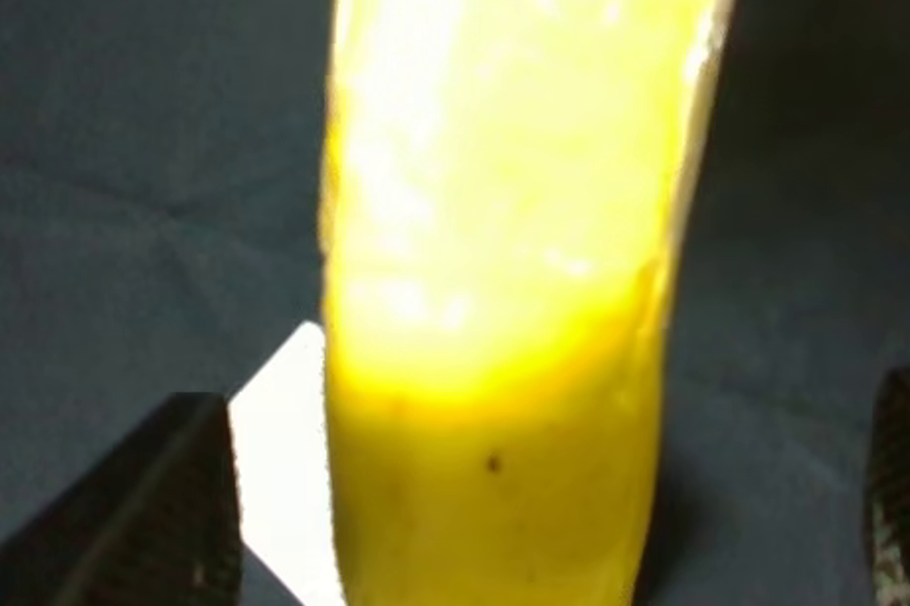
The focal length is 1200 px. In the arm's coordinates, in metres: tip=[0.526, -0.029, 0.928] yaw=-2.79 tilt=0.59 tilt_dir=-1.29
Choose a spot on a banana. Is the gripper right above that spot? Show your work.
Banana: at (513, 193)
Where the gripper would land: (537, 470)
Offset right in the image ~ -0.004 m
Offset up in the image ~ 0.023 m
Image right, in the arm's axes = (cos(yaw), sin(yaw)) = (cos(-2.79), sin(-2.79)) = (-0.939, -0.344)
Image up, in the arm's axes = (-sin(yaw), cos(yaw)) = (0.344, -0.939)
Move = offset right * image right + offset up * image up = -0.004 * (-0.939, -0.344) + 0.023 * (0.344, -0.939) = (0.012, -0.020) m
Goal = tip + move = (0.526, -0.029) + (0.012, -0.020) = (0.538, -0.049) m
Length of the move = sqrt(0.012**2 + (-0.020)**2) = 0.023 m
Lined up (within 0.02 m)? 0.023 >= 0.02, so no
